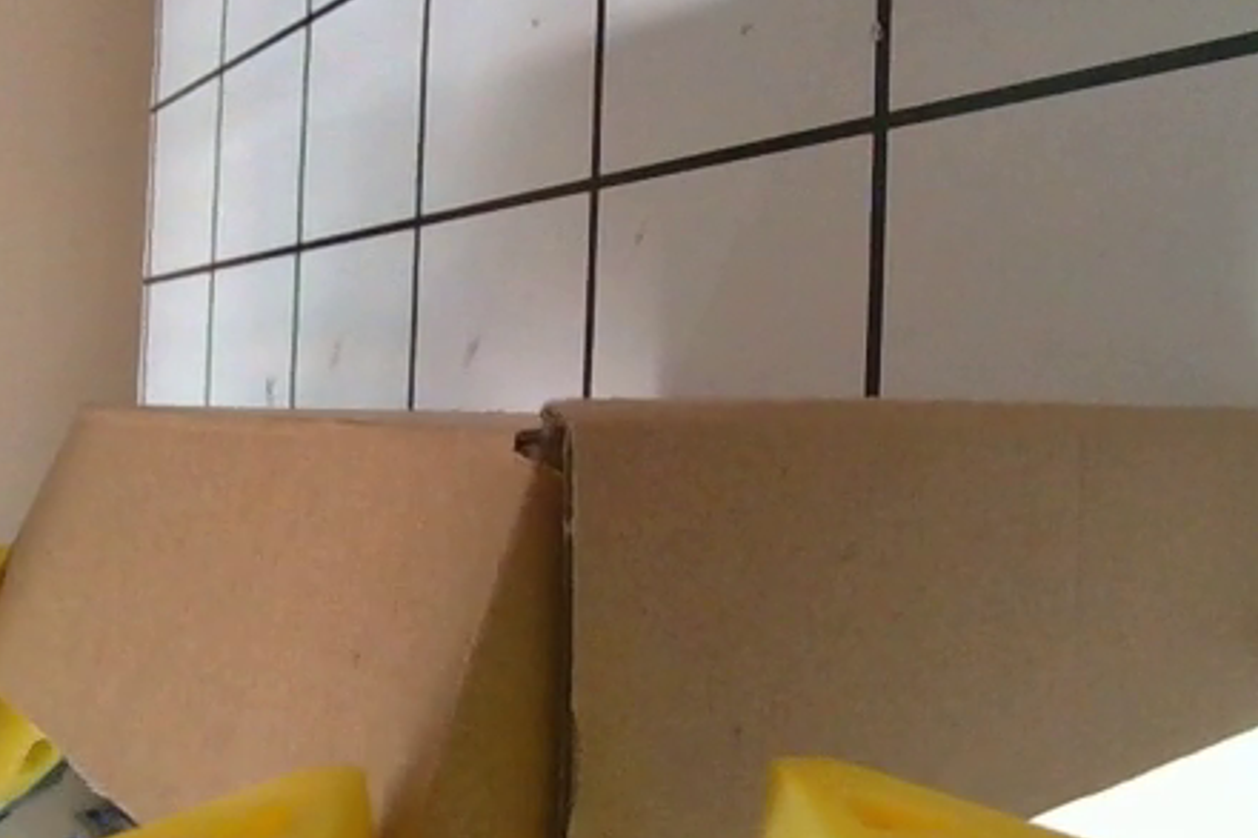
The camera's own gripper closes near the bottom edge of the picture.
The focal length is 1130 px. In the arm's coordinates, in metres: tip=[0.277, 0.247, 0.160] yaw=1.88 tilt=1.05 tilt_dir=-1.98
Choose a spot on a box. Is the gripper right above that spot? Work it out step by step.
Box: pixel (564, 622)
Spot straight below the gripper: (567, 823)
Offset right in the picture ≈ 0.001 m
Offset up in the picture ≈ 0.016 m
Picture right, in the arm's axes = (cos(yaw), sin(yaw)) = (cos(1.88), sin(1.88)) = (-0.304, 0.953)
Picture up, in the arm's axes = (-sin(yaw), cos(yaw)) = (-0.953, -0.304)
Move = offset right × picture right + offset up × picture up = 0.001 × (-0.304, 0.953) + 0.016 × (-0.953, -0.304) = (-0.016, -0.004) m
Goal = tip + move = (0.277, 0.247) + (-0.016, -0.004) = (0.261, 0.243) m
Length of the move = √((-0.016)² + (-0.004)²) = 0.016 m
Lined up (within 0.02 m)? 0.016 < 0.02, so yes
